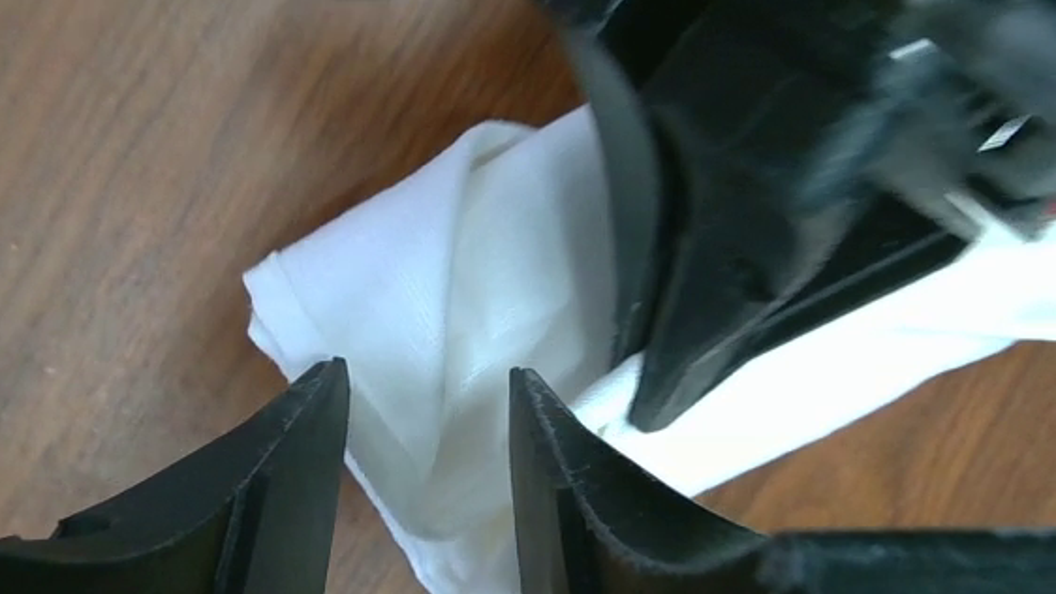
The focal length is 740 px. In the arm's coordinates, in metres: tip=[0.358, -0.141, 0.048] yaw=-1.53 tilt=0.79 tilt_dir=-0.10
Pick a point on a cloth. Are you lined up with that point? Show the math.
Cloth: at (465, 275)
Where the gripper would land if lowered vertically: (420, 368)
Offset right in the picture ≈ 0.012 m
Offset up in the picture ≈ 0.020 m
Picture right, in the arm's axes = (cos(yaw), sin(yaw)) = (cos(-1.53), sin(-1.53)) = (0.041, -0.999)
Picture up, in the arm's axes = (-sin(yaw), cos(yaw)) = (0.999, 0.041)
Move = offset right * picture right + offset up * picture up = 0.012 * (0.041, -0.999) + 0.020 * (0.999, 0.041) = (0.020, -0.011) m
New position = tip + move = (0.358, -0.141) + (0.020, -0.011) = (0.378, -0.152) m
Length of the move = sqrt(0.020^2 + (-0.011)^2) = 0.023 m
Lined up (within 0.02 m)? 0.023 >= 0.02, so no
